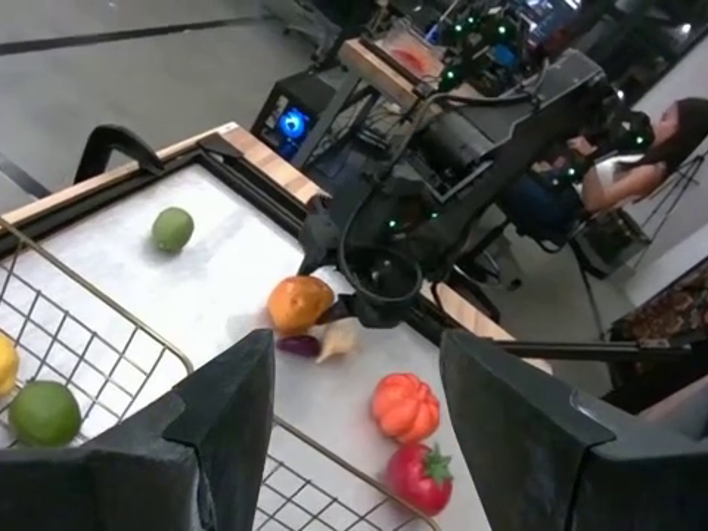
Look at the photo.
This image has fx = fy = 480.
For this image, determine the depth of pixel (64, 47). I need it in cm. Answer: 223.2
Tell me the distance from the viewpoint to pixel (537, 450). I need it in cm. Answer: 7.0
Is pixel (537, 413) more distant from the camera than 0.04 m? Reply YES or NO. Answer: YES
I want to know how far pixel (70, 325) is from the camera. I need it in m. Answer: 0.429
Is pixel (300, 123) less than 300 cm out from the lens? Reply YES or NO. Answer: YES
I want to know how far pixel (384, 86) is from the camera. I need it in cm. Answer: 187.8
